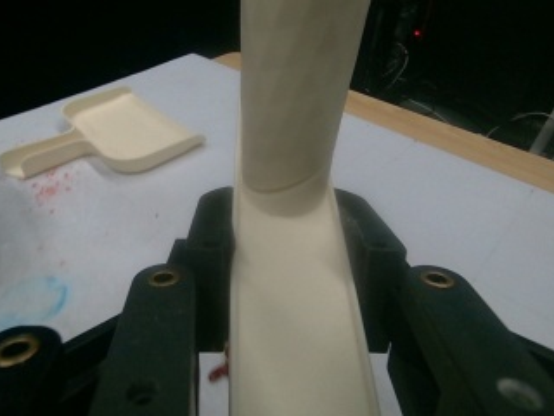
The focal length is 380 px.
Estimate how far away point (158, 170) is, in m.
0.39
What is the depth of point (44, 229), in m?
0.32
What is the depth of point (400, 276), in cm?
7.7
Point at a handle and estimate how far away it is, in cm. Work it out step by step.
Location: (33, 158)
Opposite edges: (40, 140), (50, 166)
Span in the image = √((50 − 40)² + (166 − 140)²) = 28 px
Real span ≈ 2.9 cm
Distance = focal length × real span ÷ span in the image = 380 × 2.9 ÷ 28 = 39.4 cm
